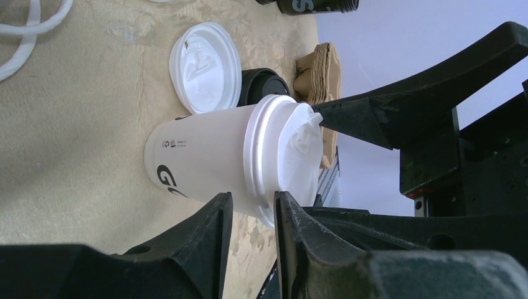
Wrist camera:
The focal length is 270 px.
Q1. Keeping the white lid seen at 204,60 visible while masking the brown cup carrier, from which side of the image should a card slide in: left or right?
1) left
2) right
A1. 2

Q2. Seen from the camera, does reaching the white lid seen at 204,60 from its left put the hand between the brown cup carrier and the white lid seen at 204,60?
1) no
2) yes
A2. 1

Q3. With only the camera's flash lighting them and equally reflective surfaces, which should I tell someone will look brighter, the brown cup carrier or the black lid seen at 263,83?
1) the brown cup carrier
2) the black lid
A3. 2

